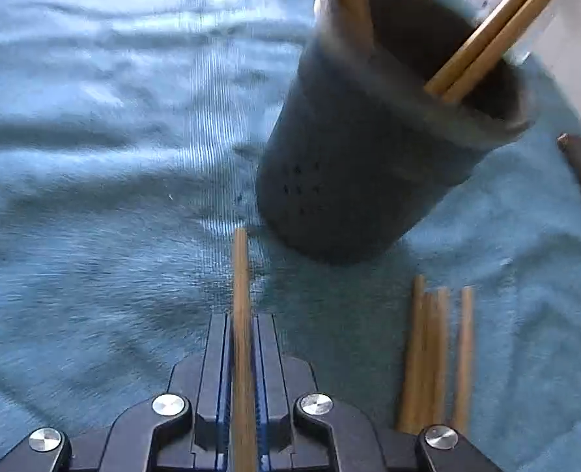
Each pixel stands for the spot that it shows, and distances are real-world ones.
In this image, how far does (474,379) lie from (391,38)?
0.507 ft

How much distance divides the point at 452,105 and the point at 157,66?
0.173 m

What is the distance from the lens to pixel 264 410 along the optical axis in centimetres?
8.1

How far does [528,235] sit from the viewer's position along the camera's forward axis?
8.98 inches

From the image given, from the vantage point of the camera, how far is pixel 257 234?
172mm

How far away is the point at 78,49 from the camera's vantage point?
7.75 inches

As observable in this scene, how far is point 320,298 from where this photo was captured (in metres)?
0.166

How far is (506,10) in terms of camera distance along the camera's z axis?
11.7 centimetres

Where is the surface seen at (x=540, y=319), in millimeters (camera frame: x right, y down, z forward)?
(149, 49, 199)

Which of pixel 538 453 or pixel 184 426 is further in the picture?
pixel 538 453

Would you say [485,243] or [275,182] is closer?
[275,182]

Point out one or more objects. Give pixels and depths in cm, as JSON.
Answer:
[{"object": "wooden chopstick", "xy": [240, 281], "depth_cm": 14.0}, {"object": "dark utensil holder", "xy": [376, 153], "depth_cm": 11.8}, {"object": "blue towel", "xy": [17, 153], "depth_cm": 15.4}]

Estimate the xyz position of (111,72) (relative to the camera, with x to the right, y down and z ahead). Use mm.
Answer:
(-99, -92, 195)

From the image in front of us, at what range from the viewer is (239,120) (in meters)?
0.200

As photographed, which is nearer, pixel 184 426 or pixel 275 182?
pixel 184 426

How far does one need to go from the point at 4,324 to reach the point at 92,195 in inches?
2.64

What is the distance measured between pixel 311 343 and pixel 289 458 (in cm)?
8.5

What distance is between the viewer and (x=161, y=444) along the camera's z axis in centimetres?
7.1
